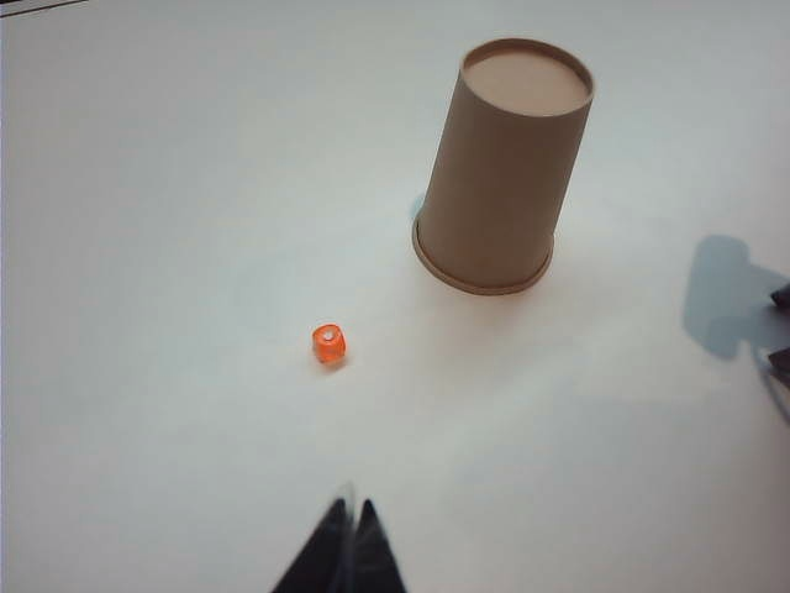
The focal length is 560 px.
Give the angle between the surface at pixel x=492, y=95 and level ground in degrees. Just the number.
8
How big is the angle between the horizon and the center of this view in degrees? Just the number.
53
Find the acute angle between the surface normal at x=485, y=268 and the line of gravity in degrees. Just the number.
83
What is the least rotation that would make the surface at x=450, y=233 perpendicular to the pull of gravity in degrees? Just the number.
84
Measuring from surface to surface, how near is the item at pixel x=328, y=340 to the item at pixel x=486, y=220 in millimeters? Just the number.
60
